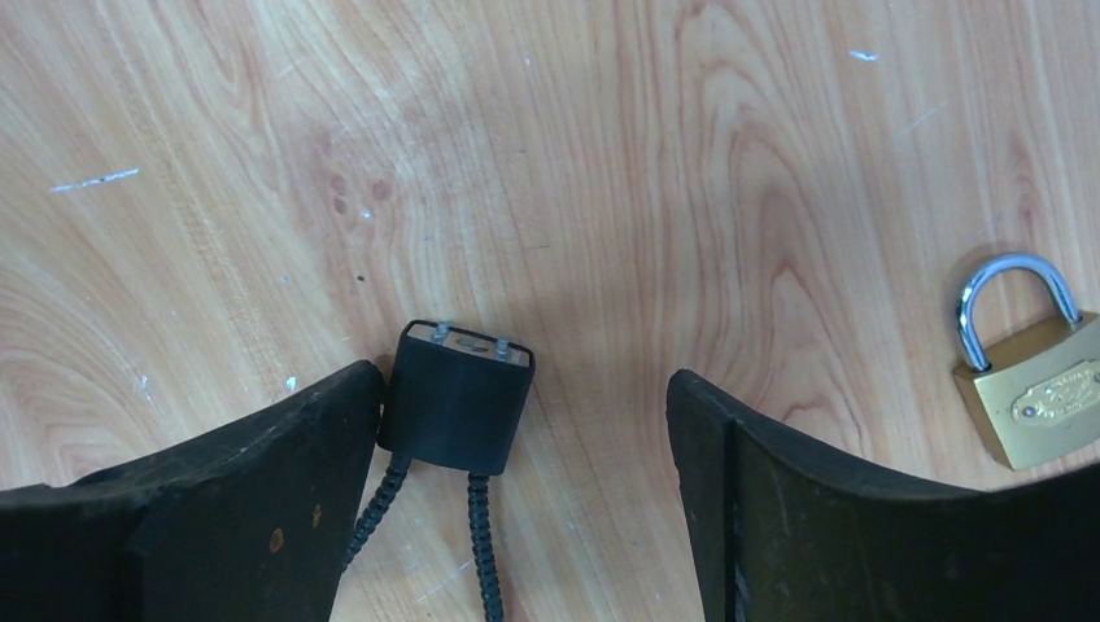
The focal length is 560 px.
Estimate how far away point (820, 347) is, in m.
0.155
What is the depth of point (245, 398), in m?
0.153
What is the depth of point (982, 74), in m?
0.144
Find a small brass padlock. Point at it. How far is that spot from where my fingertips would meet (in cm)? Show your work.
Where the fingertips would meet: pixel (522, 375), depth ~ 14.9 cm
Small brass padlock: pixel (1029, 385), depth ~ 14.7 cm
Ahead = object depth - fingertip depth = 14.7 - 14.9 = -0.2 cm
Right of the fingertips ~ 13.5 cm
Down from the fingertips ~ 0.3 cm
Distance = sqrt(ahead**2 + right**2 + down**2) = sqrt((-0.2)**2 + 13.5**2 + 0.3**2) = 13.5 cm
